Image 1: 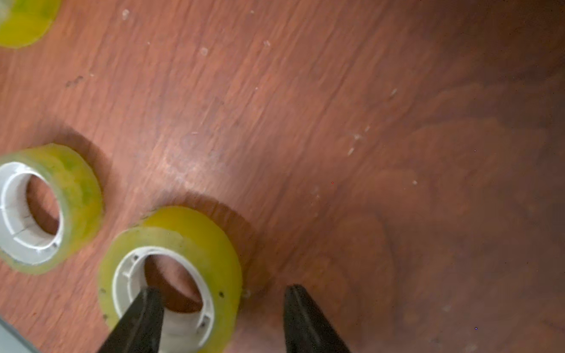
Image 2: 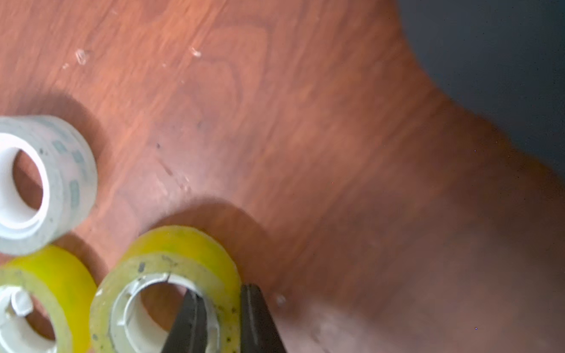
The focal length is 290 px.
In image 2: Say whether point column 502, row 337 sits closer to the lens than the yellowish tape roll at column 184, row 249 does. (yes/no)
No

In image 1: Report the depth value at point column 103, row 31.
About 4 inches

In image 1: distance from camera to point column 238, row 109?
About 4 inches

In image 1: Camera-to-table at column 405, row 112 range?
About 4 inches

